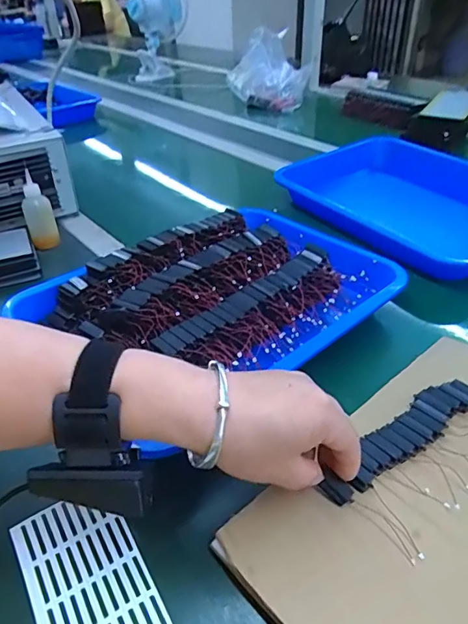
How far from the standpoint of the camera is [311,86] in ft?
4.562

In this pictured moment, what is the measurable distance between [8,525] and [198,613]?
0.140 meters

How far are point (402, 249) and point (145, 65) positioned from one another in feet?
4.948

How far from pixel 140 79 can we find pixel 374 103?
931mm

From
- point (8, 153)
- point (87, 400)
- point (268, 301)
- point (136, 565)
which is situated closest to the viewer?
point (87, 400)

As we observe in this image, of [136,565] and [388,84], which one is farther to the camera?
[388,84]

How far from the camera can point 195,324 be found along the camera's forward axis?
15.96 inches

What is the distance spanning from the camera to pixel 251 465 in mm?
263

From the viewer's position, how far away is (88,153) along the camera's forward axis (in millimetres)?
2350

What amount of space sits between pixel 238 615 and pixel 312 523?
7.4 cm

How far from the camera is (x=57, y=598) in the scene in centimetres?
28.9

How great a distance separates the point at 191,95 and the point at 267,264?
4.580ft

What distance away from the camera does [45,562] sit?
0.997ft

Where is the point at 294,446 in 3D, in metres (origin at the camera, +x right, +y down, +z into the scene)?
(0.034, 0.075, 0.260)

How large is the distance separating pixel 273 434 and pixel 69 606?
0.172 m

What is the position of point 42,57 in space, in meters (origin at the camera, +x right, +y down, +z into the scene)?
(-0.977, -1.299, 2.371)

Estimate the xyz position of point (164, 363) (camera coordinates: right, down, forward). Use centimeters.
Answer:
(-4.0, 2.9, 26.7)

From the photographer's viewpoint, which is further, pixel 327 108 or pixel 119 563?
pixel 327 108

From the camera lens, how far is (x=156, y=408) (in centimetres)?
25.0

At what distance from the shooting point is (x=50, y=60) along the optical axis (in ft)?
7.650

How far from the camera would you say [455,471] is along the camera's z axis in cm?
33.2

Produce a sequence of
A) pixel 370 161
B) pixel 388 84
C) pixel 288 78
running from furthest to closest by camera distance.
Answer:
1. pixel 388 84
2. pixel 288 78
3. pixel 370 161
